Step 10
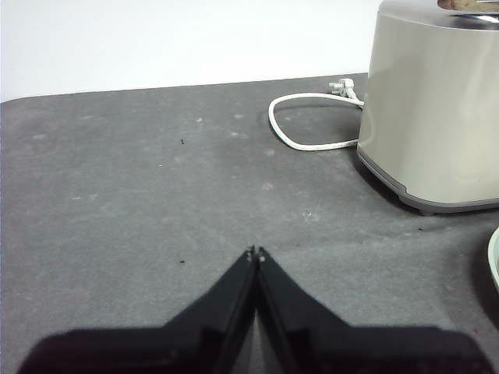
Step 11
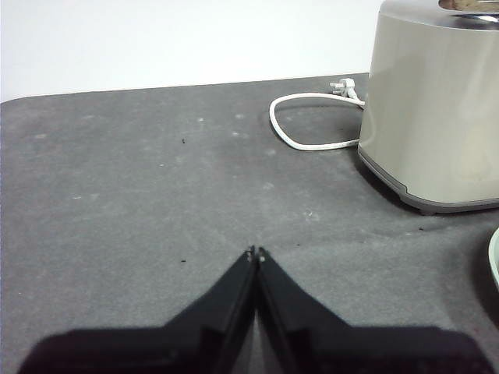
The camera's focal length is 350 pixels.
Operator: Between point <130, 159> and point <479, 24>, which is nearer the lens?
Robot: point <479, 24>
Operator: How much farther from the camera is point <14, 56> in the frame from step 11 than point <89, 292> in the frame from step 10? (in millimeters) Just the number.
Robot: 375
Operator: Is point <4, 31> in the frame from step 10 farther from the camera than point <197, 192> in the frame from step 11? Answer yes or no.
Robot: yes
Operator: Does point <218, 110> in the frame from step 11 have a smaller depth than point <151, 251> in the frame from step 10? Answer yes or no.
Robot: no
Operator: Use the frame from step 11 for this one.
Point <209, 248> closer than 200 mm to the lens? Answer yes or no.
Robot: no
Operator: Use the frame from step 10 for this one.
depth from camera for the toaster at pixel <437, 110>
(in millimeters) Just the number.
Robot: 292
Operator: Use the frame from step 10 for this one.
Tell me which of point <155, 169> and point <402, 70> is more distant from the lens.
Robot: point <155, 169>
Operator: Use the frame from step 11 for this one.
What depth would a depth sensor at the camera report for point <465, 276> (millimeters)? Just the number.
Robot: 283
